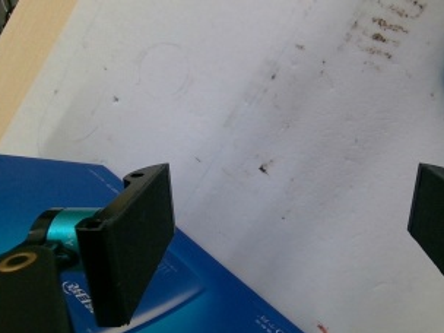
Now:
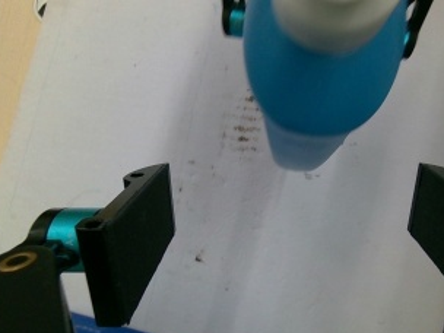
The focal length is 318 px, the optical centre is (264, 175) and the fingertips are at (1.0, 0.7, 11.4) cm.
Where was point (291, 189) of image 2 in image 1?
[418, 127]
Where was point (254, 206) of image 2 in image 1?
[359, 131]
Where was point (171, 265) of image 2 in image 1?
[228, 163]
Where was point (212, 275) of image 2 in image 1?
[272, 194]
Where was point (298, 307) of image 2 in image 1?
[363, 277]
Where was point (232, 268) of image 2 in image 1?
[300, 195]
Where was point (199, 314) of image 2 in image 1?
[238, 232]
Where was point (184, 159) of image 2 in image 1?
[291, 41]
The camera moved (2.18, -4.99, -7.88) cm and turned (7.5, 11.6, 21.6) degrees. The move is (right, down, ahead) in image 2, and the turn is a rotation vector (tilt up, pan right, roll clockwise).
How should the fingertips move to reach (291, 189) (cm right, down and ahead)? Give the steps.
Same point in image 1: (418, 127)
Lens distortion: small
Corrected for the turn = (418, 127) rotated by (-7.5, -11.6, -21.6) degrees = (326, 133)
Shift in y = 133 - 189 = -56 px
Pixels from centre = 133 - 175 = -42 px
Depth = (focal length · move down - pixels from centre · move ahead) / shift = (318 · (-4.99) - (-42) · (-7.88)) / (-56) = (-1586.82 - 330.96) / (-56) = -1917.78 / (-56) = 34.2 cm
Right of the camera = (x - centre x) · depth / focal length = (291 - 264) · 34.2 / 318 = 2.9 cm
Down from the camera = (y - centre y) · depth / focal length = (189 - 175) · 34.2 / 318 = 1.5 cm
Offset = (right, down, depth) - fingertips = (2.9, 1.5, 34.2) - (1.0, 0.7, 11.4) = (1.9, 0.8, 22.8) cm
Between the fingers? no
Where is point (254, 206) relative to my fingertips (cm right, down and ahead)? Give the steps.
Same point in image 1: (359, 131)
Lens distortion: small
Corrected for the turn = (359, 131) rotated by (-7.5, -11.6, -21.6) degrees = (279, 154)
Shift in y = 154 - 206 = -52 px
Pixels from centre = 154 - 175 = -21 px
Depth = (focal length · move down - pixels from centre · move ahead) / shift = (318 · (-4.99) - (-21) · (-7.88)) / (-52) = (-1586.82 - 165.48) / (-52) = -1752.3 / (-52) = 33.7 cm
Right of the camera = (x - centre x) · depth / focal length = (254 - 264) · 33.7 / 318 = -1.1 cm
Down from the camera = (y - centre y) · depth / focal length = (206 - 175) · 33.7 / 318 = 3.3 cm
Offset = (right, down, depth) - fingertips = (-1.1, 3.3, 33.7) - (1.0, 0.7, 11.4) = (-2.1, 2.6, 22.3) cm
Between the fingers? no
